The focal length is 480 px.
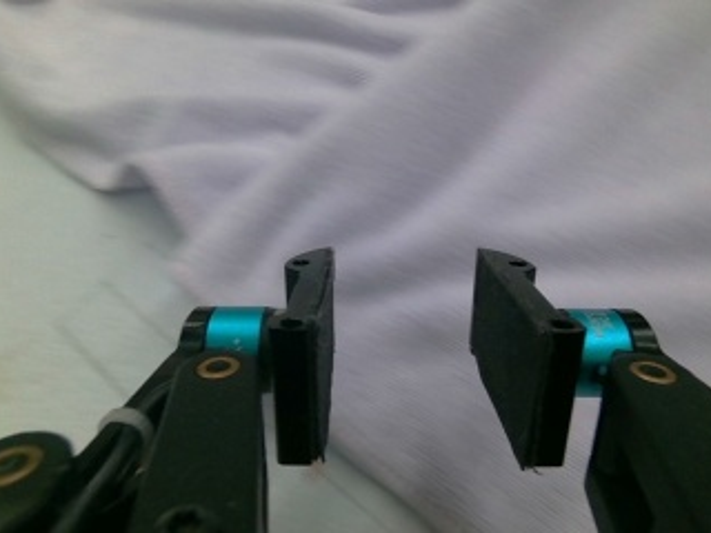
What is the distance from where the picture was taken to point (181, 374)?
0.068m

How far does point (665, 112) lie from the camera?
0.194 m

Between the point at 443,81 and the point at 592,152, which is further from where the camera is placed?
the point at 443,81

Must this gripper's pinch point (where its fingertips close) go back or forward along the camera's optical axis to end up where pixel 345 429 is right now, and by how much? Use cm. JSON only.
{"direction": "forward", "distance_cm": 2.3}

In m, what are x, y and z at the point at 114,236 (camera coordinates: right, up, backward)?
(-0.089, 0.011, -0.178)

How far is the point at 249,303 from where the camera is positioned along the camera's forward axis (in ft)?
0.526

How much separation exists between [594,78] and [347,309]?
0.496 ft

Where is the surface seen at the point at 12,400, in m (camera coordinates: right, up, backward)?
(-0.105, -0.041, -0.147)

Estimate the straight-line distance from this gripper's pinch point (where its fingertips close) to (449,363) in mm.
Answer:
42

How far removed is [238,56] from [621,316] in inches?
8.33

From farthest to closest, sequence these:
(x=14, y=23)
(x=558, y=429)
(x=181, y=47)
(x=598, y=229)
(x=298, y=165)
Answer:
(x=14, y=23)
(x=181, y=47)
(x=298, y=165)
(x=598, y=229)
(x=558, y=429)

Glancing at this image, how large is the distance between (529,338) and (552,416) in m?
0.012

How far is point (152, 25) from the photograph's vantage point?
251 mm

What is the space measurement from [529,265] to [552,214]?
0.270 ft

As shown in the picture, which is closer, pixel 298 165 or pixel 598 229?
pixel 598 229

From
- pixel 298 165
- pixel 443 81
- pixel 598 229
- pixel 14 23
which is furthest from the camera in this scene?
pixel 14 23

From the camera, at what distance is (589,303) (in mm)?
152

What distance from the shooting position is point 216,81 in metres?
0.223

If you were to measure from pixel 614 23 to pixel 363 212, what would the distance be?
16.2cm

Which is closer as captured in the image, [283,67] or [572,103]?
[572,103]

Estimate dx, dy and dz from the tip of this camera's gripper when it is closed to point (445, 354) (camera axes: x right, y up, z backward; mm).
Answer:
(17, -19, -33)

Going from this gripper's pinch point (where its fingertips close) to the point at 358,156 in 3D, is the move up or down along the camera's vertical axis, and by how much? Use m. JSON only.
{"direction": "up", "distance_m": 0.051}

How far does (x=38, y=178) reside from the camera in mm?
197

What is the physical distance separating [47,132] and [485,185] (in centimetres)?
19.0

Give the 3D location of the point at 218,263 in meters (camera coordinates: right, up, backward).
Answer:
(-0.048, 0.001, -0.170)

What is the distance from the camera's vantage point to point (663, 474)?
54mm

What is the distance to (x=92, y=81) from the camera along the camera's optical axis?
0.752 feet
